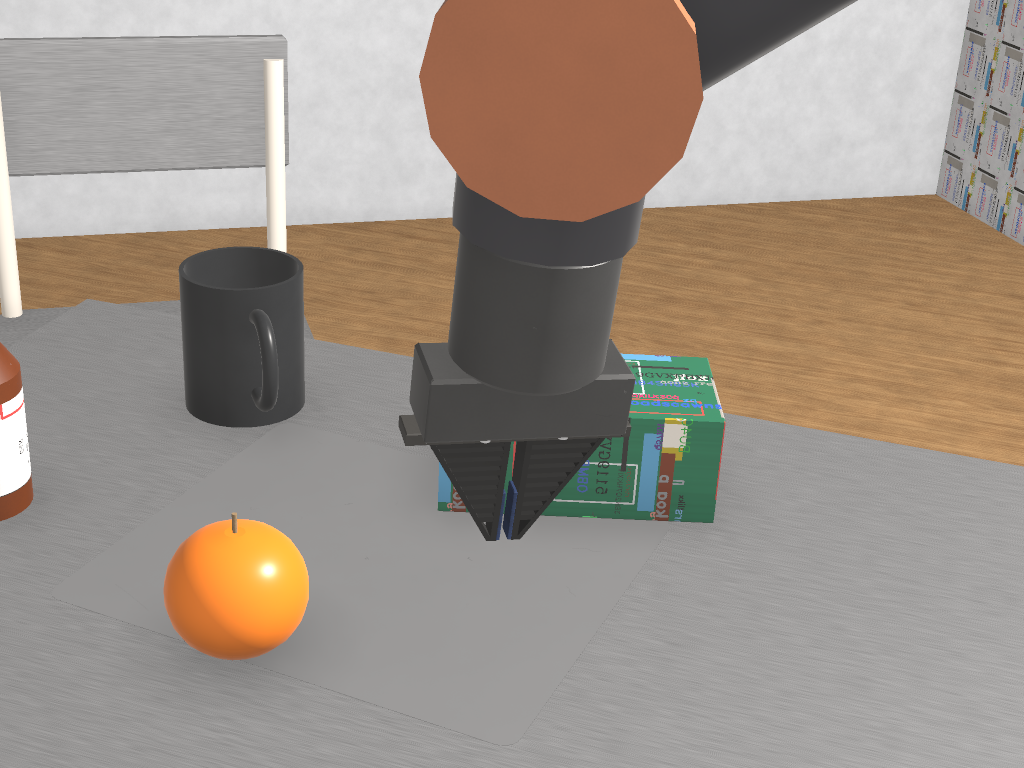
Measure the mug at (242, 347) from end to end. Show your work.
True size: about 12.2 cm
Endpoints: (241, 246), (243, 427)
Size in pixels = sqrt((243 - 241)^2 + (427 - 246)^2) = 181 px
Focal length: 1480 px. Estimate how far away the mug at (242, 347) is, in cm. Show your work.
Depth = focal length * true size / size in pixels = 1480 * 12.2 / 181 = 99.8 cm
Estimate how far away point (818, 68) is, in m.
4.132
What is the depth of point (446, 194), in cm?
397.8
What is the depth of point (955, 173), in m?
4.311
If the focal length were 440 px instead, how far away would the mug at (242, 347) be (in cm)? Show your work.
Depth = focal length * true size / size in pixels = 440 * 12.2 / 181 = 29.7 cm
